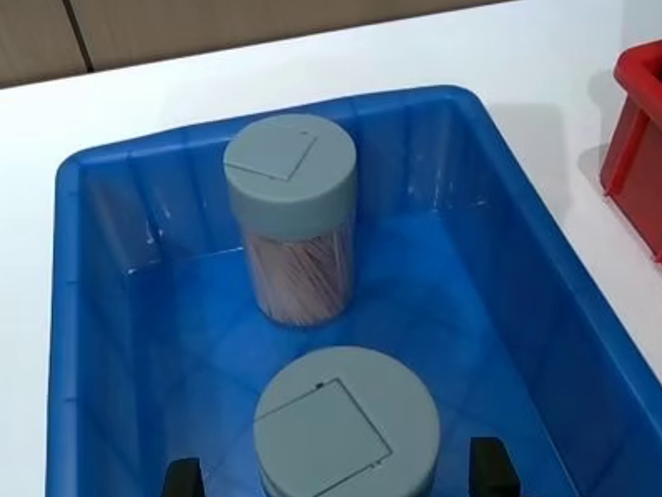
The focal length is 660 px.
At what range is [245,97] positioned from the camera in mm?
399

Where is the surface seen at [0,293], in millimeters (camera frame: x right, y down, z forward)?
(-155, 21, 301)

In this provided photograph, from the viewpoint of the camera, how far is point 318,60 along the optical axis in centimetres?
42.4

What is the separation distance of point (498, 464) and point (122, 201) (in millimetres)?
178

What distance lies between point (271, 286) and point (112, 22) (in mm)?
243

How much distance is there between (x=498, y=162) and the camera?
253 mm

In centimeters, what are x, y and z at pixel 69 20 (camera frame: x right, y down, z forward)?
(-16.0, -13.9, 39.5)

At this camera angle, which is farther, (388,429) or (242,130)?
(242,130)

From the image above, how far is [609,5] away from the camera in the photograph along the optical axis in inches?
18.33

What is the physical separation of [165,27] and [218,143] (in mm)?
192

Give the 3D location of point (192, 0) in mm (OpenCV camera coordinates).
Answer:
(-87, -155, 408)

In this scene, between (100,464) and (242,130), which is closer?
(100,464)

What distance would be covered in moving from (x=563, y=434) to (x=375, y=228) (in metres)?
0.127

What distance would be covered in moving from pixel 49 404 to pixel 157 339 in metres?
0.095

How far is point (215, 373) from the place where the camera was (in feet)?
0.864

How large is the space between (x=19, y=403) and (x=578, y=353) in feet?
0.707

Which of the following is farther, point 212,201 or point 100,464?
point 212,201

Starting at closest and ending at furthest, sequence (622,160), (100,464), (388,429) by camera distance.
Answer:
(388,429), (100,464), (622,160)

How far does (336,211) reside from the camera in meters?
0.229

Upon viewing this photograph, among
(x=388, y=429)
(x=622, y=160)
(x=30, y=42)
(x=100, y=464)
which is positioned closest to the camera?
(x=388, y=429)

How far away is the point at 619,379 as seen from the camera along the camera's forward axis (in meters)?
0.191

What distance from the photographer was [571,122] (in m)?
0.380

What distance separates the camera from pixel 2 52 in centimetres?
39.8
